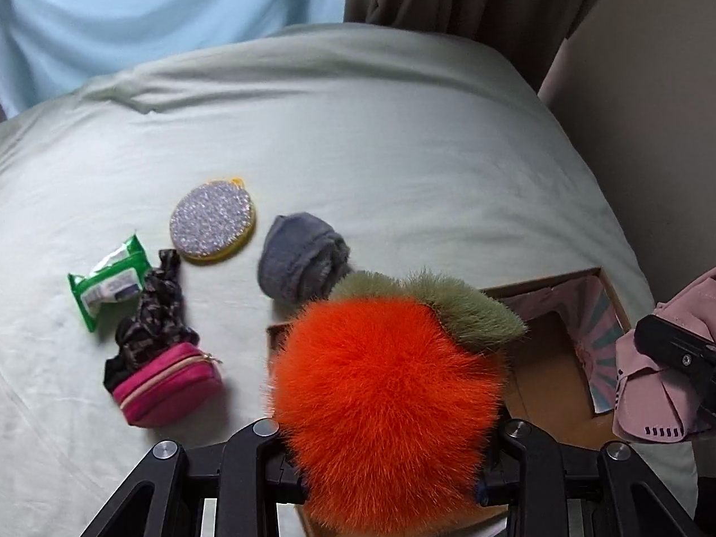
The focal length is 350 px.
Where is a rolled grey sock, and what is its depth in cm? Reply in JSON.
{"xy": [299, 264], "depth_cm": 30.4}
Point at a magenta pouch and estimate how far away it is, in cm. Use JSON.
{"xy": [168, 389], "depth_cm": 23.9}
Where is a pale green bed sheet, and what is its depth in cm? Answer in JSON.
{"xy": [392, 145], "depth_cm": 45.6}
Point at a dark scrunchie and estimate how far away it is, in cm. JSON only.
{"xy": [153, 314], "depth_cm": 28.4}
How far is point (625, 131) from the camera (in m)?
0.592
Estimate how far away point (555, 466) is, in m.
0.061
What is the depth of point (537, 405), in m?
0.318
